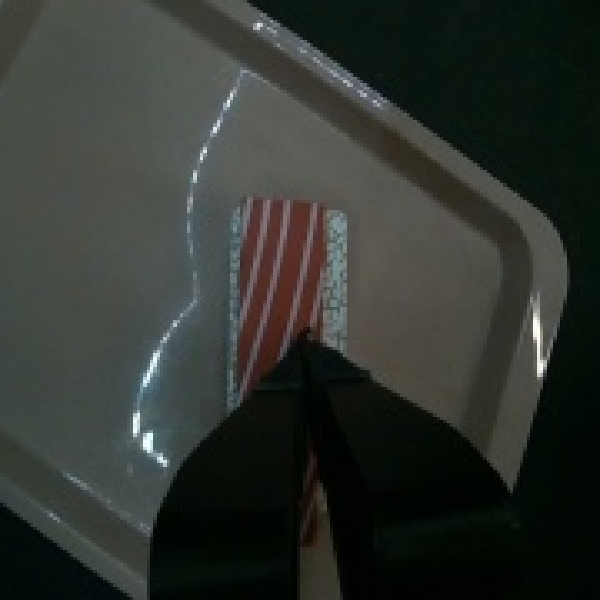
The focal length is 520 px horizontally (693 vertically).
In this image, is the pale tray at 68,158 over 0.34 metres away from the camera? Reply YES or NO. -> NO.
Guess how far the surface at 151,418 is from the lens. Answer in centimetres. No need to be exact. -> Somewhere near 18 centimetres.
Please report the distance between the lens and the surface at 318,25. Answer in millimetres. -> 188 millimetres or so.
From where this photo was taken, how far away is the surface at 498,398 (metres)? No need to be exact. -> 0.18 metres from the camera.
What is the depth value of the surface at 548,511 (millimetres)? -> The depth is 186 millimetres.
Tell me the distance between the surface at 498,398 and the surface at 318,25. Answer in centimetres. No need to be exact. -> I'd say 12 centimetres.
